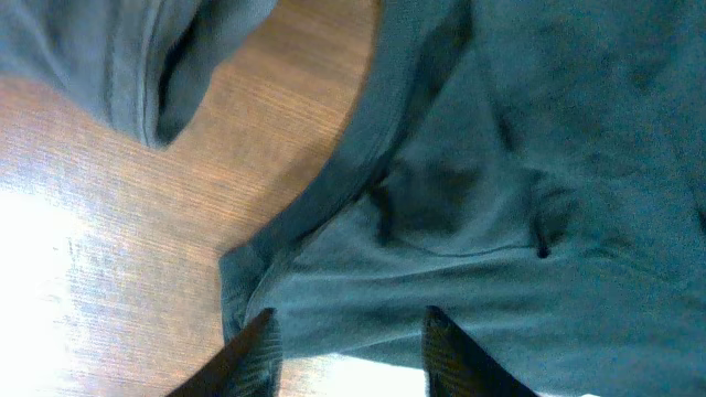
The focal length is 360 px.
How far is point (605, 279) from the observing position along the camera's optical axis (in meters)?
0.214

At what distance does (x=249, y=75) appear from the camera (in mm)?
164

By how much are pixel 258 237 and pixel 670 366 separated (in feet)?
0.919

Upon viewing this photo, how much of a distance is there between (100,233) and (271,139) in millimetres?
94

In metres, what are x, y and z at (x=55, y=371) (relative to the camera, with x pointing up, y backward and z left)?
(-0.089, -0.183, 0.154)

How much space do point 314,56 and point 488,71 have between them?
85 mm

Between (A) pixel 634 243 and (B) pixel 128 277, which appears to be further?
(A) pixel 634 243

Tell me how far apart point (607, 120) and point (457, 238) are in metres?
0.103

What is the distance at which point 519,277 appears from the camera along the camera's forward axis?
0.206 meters

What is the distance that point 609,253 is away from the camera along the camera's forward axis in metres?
0.207

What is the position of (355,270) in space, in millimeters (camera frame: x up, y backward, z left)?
(-36, -182, -1)

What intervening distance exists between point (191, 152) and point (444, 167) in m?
0.124

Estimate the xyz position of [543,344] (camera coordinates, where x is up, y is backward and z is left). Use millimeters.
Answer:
(-90, -220, -117)

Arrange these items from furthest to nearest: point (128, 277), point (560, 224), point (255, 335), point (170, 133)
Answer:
point (560, 224)
point (128, 277)
point (170, 133)
point (255, 335)

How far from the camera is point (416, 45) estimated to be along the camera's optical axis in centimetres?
17.0

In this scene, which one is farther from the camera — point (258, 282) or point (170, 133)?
point (258, 282)

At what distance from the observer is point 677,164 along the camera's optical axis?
0.653ft

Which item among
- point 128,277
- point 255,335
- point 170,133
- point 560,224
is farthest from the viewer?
point 560,224

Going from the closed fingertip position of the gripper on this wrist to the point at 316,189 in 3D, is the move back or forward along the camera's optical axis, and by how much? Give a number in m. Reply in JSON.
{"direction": "forward", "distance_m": 0.084}

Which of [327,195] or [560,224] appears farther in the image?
[560,224]

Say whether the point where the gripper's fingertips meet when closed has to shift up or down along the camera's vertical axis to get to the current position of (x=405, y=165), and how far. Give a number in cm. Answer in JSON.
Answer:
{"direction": "up", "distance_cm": 5.1}

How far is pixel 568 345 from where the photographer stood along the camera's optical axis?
223 millimetres

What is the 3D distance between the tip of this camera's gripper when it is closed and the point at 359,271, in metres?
0.088

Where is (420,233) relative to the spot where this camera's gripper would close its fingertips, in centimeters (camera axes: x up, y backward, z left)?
(1.6, -9.0, -3.5)

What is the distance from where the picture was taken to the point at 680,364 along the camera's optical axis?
0.237m

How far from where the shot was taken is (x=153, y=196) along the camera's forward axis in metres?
0.170

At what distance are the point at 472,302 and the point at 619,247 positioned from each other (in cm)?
9.2
